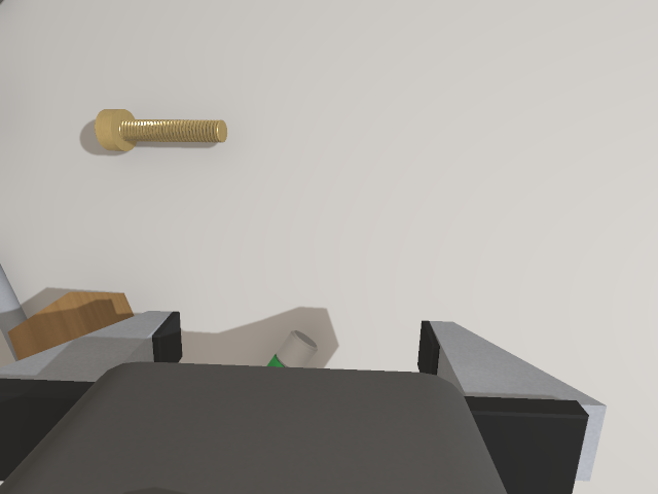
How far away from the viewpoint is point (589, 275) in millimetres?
170

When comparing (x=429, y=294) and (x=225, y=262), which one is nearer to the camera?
(x=429, y=294)

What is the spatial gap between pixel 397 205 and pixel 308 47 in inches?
3.27

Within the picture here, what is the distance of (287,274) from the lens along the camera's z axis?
0.20 meters

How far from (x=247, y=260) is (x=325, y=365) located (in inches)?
2.22

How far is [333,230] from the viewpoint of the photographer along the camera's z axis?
19.4 centimetres

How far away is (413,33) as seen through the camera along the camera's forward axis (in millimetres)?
196

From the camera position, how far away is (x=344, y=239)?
0.631ft

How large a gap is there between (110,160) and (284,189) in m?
0.09

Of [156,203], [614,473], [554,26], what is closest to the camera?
[614,473]

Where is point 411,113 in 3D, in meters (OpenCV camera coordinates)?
(0.035, -0.056, 0.192)

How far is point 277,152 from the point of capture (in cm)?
20.4

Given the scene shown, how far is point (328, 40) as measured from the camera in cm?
20.4

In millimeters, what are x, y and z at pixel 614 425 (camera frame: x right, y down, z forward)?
(102, 63, 163)

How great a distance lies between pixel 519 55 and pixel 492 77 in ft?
0.04

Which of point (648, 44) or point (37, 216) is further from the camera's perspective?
point (37, 216)

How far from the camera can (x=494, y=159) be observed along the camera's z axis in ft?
0.60
